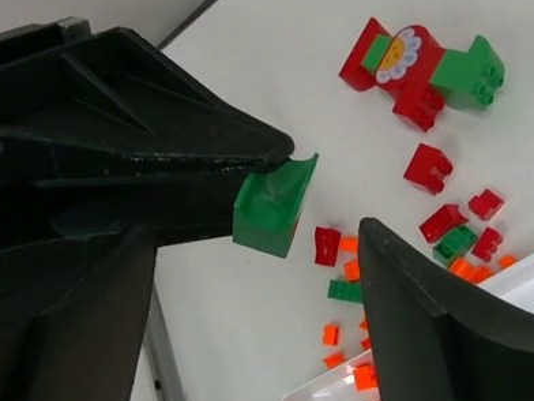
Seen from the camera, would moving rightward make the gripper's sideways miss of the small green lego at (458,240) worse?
no
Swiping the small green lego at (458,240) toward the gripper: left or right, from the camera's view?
left
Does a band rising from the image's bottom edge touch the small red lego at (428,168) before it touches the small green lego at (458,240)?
no
